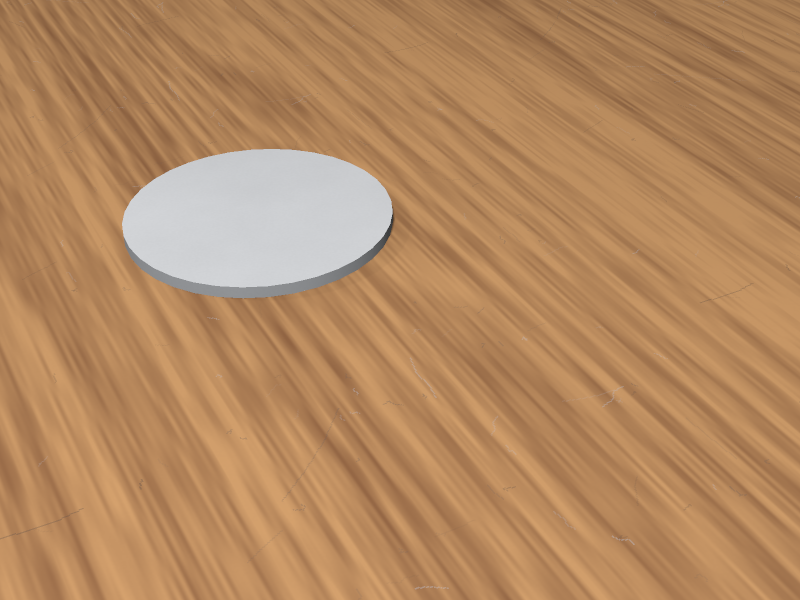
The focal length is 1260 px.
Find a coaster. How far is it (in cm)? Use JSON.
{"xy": [257, 223], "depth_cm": 41.4}
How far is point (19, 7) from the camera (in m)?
0.581
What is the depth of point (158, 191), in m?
0.432
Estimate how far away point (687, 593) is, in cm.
28.7
